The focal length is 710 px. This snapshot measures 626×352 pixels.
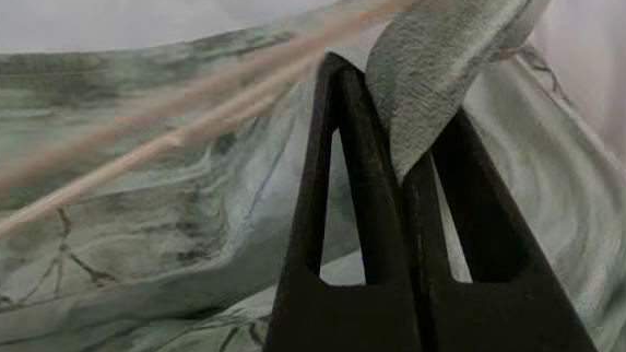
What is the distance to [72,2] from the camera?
47.2 cm

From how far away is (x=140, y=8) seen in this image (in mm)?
441

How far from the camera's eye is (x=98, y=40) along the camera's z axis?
0.46 meters

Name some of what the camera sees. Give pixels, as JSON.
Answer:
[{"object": "hanger", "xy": [62, 196]}]

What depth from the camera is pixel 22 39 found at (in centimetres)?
49.9
